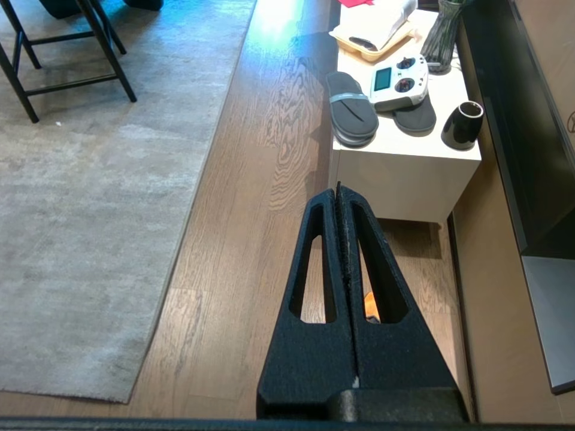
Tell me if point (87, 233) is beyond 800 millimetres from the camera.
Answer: Yes
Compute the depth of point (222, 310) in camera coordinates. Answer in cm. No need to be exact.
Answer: 115 centimetres
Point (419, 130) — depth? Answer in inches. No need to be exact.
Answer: 39 inches
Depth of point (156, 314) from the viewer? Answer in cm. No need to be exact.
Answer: 114 centimetres
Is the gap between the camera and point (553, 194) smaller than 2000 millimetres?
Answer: Yes
